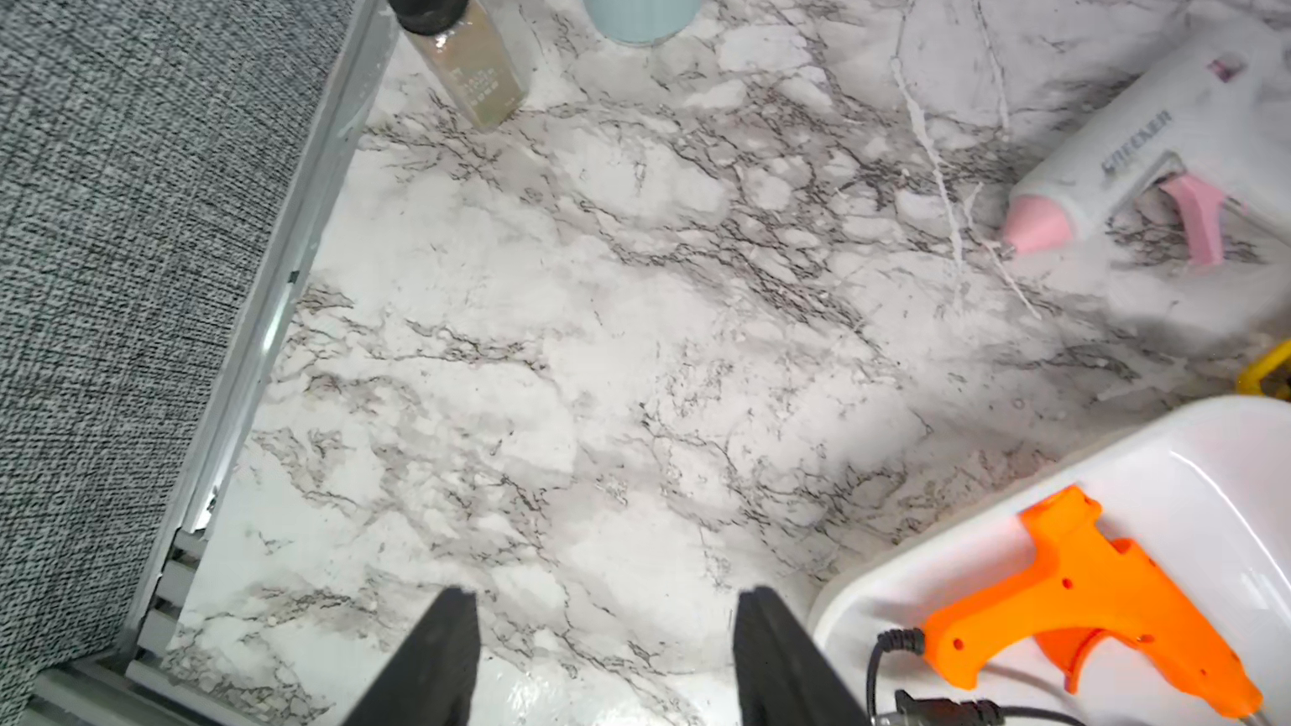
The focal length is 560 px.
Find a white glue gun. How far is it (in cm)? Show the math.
Location: (1173, 133)
Edges: (1191, 258), (1206, 28)
Span in pixels = sqrt((1206 - 1191)^2 + (258 - 28)^2) = 230 px
Physical span: about 11.7 cm
Depth = focal length * physical span / span in pixels = 560 * 11.7 / 230 = 28.5 cm
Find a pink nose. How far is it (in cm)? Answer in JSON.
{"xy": [1039, 224], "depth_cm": 28.5}
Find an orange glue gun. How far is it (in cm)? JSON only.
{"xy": [1094, 591], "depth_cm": 25.3}
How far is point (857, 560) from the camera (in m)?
0.29
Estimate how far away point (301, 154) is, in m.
0.45
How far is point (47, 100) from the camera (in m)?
0.29
